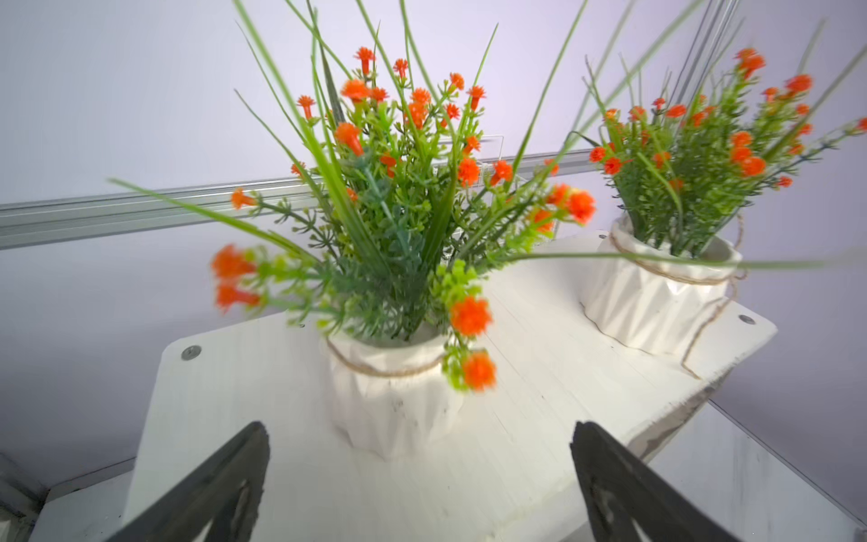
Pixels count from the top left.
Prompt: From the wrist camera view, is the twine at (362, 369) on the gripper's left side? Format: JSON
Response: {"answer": true}

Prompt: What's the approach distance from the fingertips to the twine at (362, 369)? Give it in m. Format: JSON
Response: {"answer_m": 0.045}

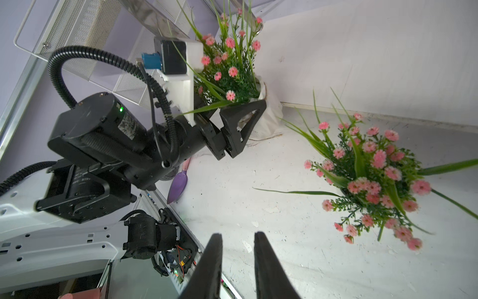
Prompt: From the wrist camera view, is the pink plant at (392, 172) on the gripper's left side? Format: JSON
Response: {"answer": false}

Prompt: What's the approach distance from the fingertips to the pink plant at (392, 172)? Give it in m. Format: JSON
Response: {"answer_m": 0.050}

